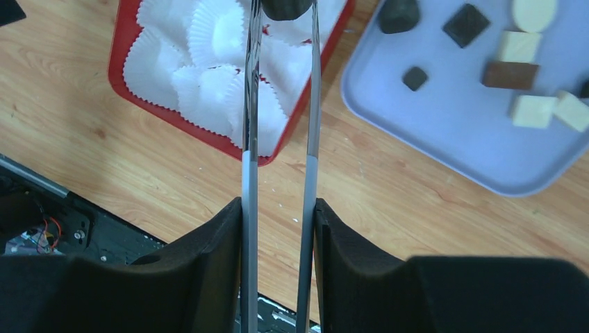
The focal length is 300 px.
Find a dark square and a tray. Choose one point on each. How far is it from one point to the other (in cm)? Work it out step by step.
Dark square: at (416, 76), depth ≈ 27.3 cm
Tray: at (449, 118), depth ≈ 28.6 cm
Difference across the image ≈ 5.2 cm
Depth difference = 28.6 − 27.3 = 1.3 cm
Distance = √(difference across the image² + depth difference²) = √(5.2² + 1.3²) = 5.4 cm
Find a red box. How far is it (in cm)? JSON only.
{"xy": [128, 30], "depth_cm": 28.2}
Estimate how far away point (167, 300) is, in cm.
5.2
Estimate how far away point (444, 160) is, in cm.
29.7
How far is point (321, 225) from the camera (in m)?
0.10
